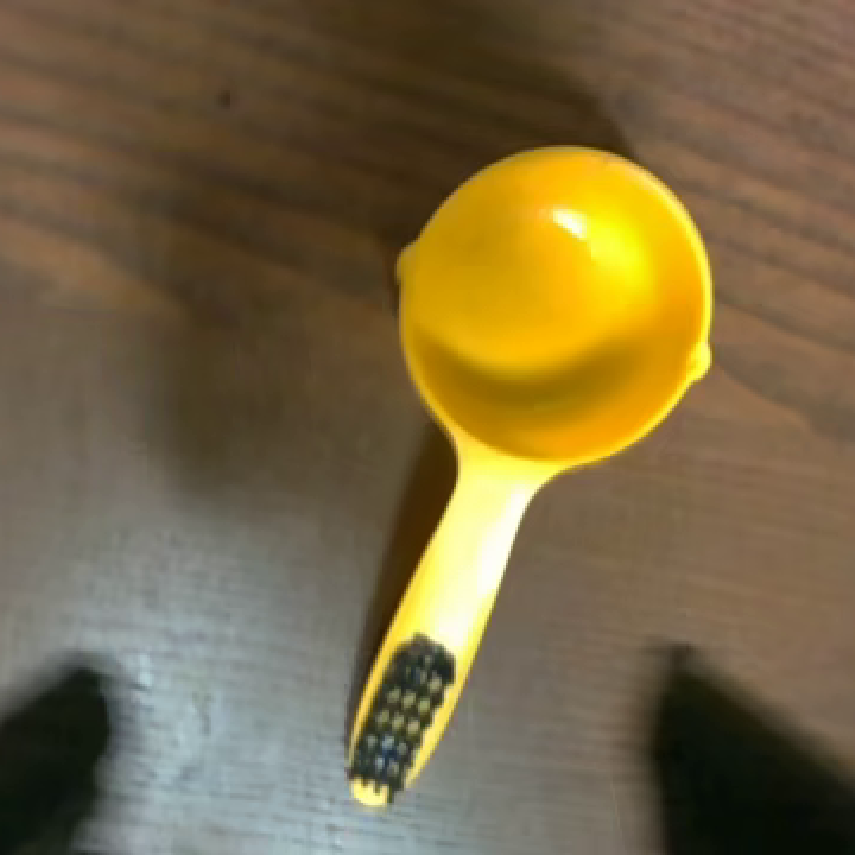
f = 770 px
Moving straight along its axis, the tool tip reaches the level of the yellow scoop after 11.0cm.
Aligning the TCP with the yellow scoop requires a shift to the right.
